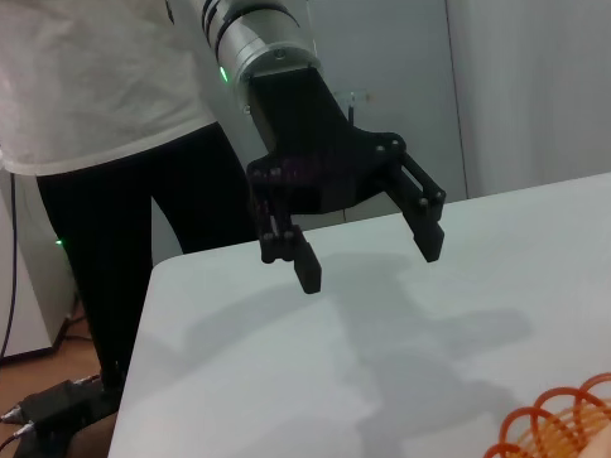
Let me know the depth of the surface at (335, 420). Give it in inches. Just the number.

19.5

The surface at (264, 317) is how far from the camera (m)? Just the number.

0.647

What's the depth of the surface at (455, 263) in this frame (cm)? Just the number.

69.4

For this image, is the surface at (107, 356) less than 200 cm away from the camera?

Yes.

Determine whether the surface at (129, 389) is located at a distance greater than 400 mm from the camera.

Yes.

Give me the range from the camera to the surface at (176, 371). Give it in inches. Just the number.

23.0

